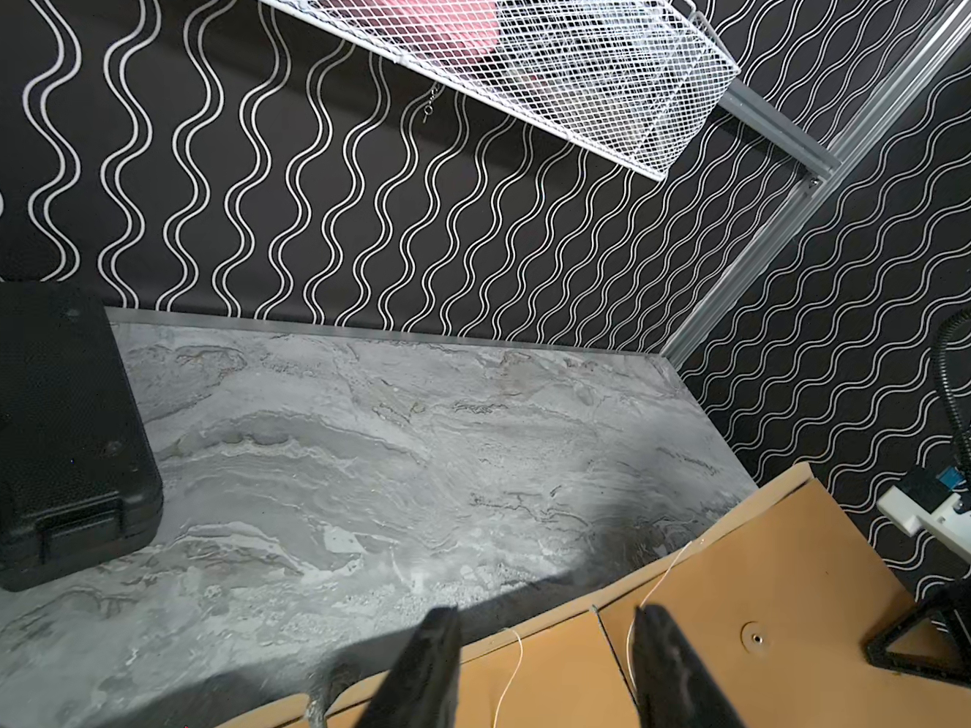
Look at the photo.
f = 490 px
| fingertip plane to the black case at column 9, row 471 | 14.4 centimetres |
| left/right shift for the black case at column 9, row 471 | 28.7 centimetres to the left |
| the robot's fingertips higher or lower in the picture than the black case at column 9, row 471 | lower |
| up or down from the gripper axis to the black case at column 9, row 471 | down |
